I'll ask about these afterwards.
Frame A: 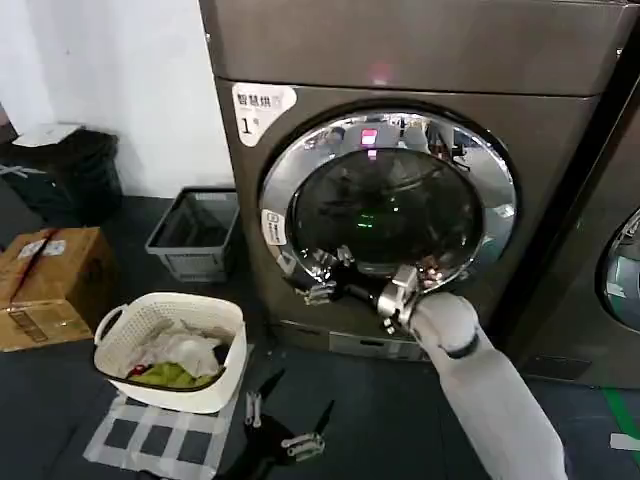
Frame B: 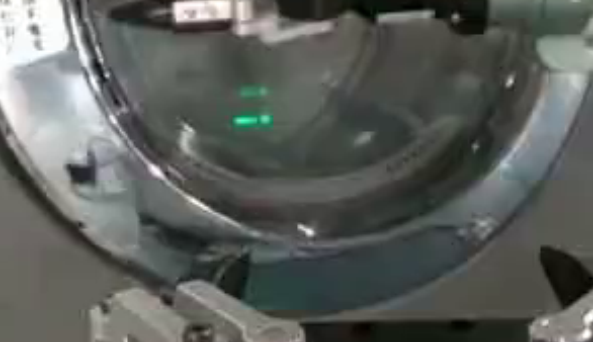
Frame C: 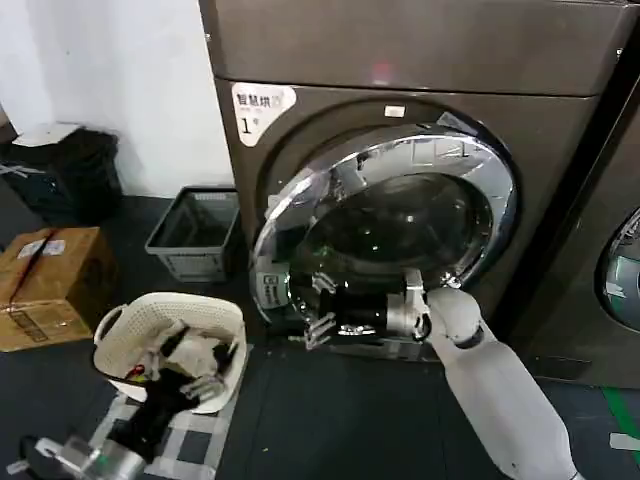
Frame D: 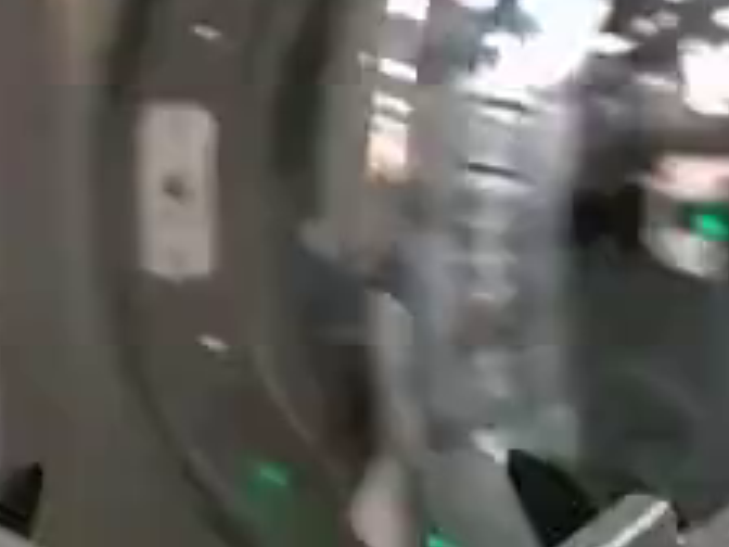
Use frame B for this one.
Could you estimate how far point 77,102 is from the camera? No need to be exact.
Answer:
51 cm from the camera.
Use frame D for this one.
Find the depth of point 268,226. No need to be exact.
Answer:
54 cm from the camera.
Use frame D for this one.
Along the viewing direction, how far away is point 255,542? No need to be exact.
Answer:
Estimated at 55 cm.
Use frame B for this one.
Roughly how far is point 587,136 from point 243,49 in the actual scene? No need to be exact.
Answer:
It's about 39 cm.
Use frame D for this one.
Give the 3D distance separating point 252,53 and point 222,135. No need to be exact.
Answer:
They're about 4 cm apart.
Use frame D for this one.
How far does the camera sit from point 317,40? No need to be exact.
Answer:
Depth: 54 cm.
